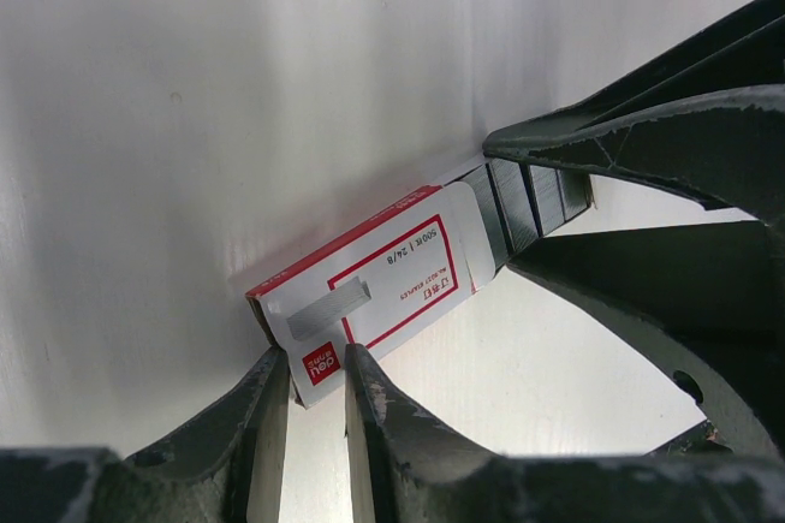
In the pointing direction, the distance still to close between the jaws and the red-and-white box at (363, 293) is 0.012 m.
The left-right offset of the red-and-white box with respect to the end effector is 0.014 m to the right.
